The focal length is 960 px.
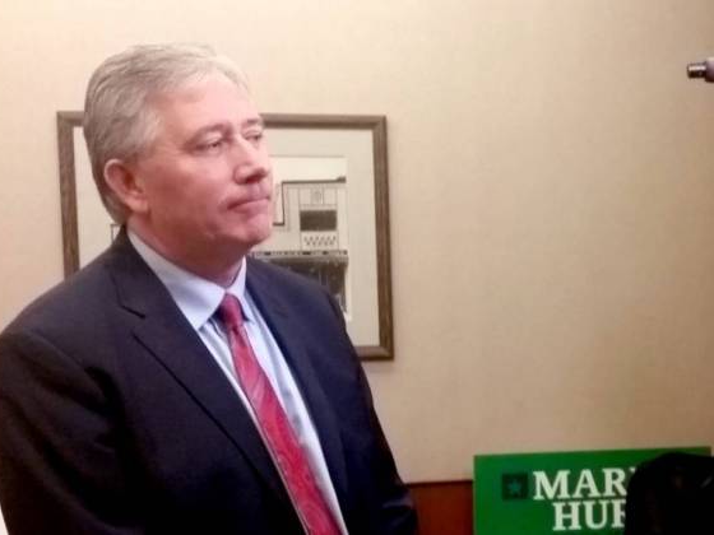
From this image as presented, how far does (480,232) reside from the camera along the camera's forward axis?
6.50ft

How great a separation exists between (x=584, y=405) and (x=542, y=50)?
0.76 m

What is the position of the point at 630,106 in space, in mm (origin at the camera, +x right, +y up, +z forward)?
(579, 342, 2012)

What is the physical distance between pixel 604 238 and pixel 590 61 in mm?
374

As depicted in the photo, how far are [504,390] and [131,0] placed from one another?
42.5 inches

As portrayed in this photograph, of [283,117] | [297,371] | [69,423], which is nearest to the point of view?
[69,423]

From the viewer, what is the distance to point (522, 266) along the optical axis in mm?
1997

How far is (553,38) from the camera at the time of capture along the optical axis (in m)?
1.99

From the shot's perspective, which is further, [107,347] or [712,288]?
[712,288]

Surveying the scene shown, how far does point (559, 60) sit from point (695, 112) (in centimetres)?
32

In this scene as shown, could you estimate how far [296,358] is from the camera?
1306 millimetres

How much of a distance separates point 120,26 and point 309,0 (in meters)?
0.37

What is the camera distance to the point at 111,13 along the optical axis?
187 centimetres

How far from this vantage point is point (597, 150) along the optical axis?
2.01 metres

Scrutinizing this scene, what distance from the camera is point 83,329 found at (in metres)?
1.12

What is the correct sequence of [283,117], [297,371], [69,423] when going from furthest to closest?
[283,117] → [297,371] → [69,423]

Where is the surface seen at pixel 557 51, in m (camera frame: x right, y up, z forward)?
(0.42, 0.45, 1.99)

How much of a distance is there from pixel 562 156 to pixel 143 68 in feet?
3.53

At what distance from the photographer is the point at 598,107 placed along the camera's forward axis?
2005mm

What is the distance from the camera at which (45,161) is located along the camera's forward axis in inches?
73.4

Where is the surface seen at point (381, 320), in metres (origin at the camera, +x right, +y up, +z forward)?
(0.05, -0.11, 1.96)

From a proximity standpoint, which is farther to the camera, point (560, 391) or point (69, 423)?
point (560, 391)
